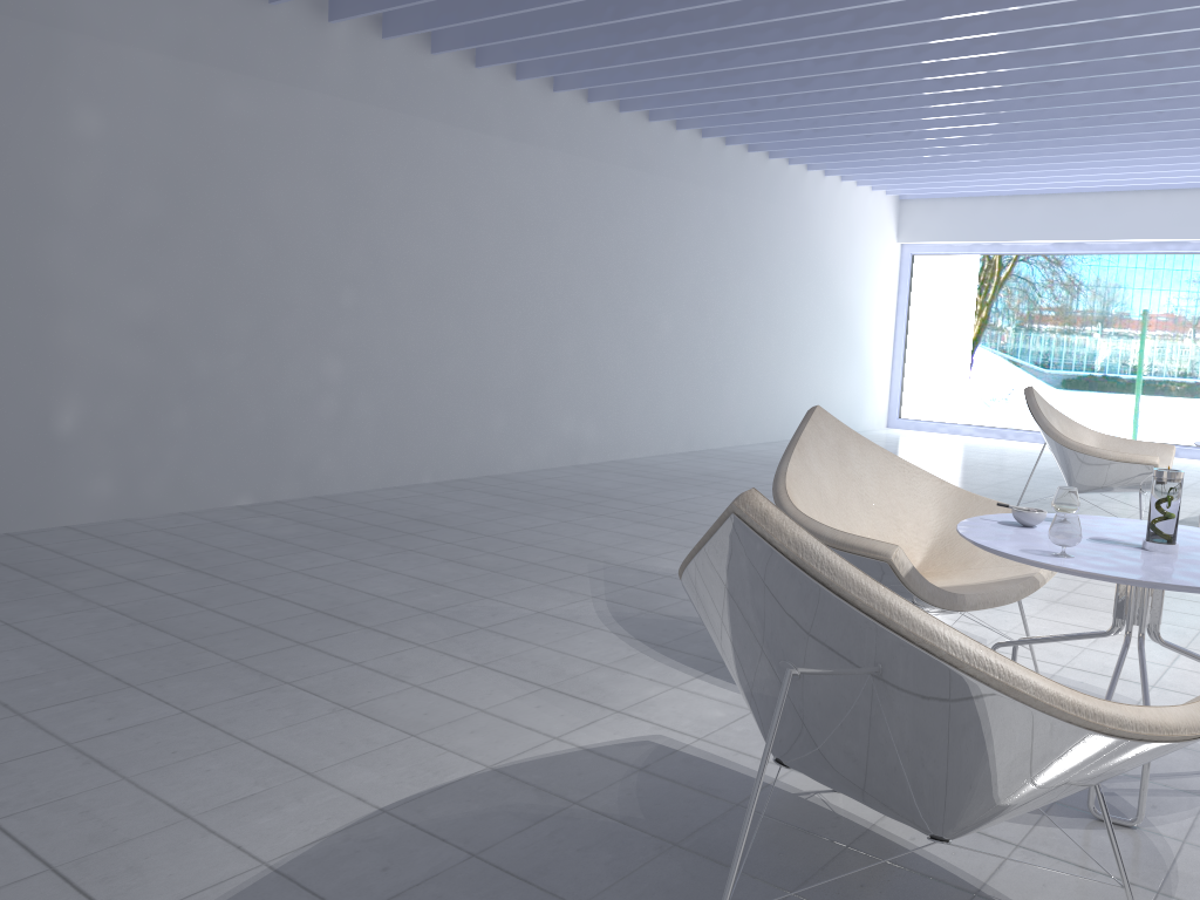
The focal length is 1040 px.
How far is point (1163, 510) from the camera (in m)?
2.330
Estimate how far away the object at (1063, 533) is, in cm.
225.5
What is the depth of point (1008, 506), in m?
2.618
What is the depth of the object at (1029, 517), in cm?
260.3
